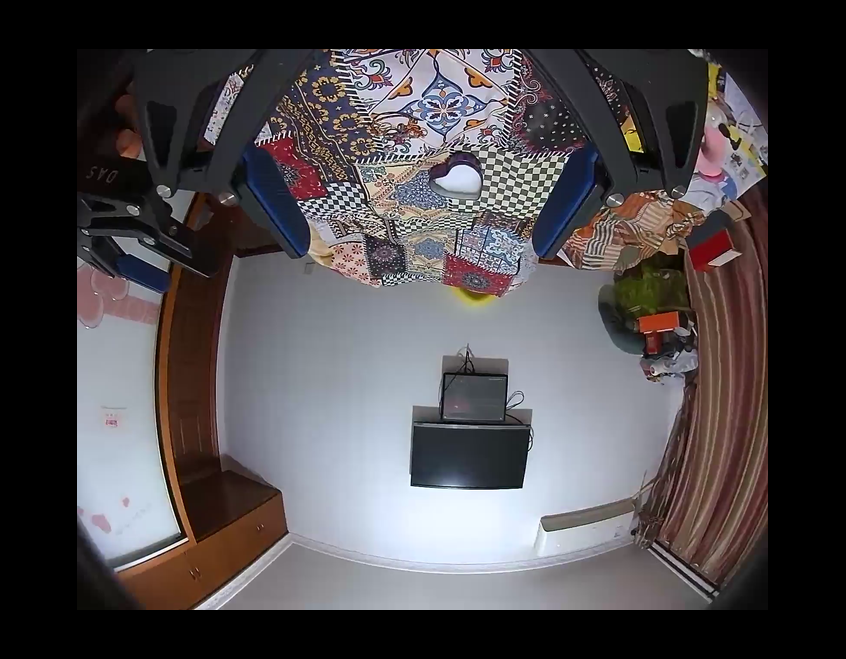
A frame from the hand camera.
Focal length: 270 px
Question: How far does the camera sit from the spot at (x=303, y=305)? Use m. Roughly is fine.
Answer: 1.8

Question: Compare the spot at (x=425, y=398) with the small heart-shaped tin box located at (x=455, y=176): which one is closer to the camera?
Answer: small heart-shaped tin box located at (x=455, y=176)

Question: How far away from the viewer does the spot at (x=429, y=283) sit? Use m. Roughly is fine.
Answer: 1.7

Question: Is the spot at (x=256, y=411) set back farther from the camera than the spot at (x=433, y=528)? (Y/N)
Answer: Y

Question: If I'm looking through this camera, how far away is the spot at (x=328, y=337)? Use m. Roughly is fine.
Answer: 1.8

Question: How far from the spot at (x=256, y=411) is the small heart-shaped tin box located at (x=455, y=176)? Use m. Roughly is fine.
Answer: 2.1

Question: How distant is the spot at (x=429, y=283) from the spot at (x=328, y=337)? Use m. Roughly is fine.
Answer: 0.8

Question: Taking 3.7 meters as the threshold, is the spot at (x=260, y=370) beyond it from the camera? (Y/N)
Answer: N

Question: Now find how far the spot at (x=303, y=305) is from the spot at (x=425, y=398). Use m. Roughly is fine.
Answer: 1.1

